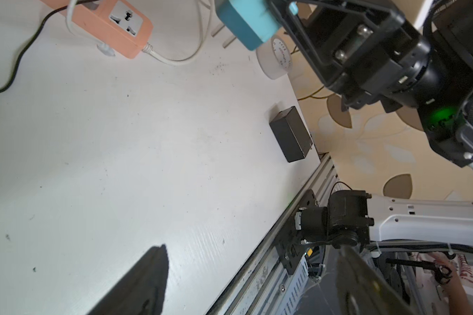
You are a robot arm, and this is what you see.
Compared with the small black box at pixel (287, 126), the jaws are further to the left in the image.
Toward the small black box at pixel (287, 126), the teal charger block at pixel (242, 11) must move in the image in this vertical direction: down.
the depth move for the teal charger block at pixel (242, 11) to reach the small black box at pixel (287, 126), relative to the camera, is farther
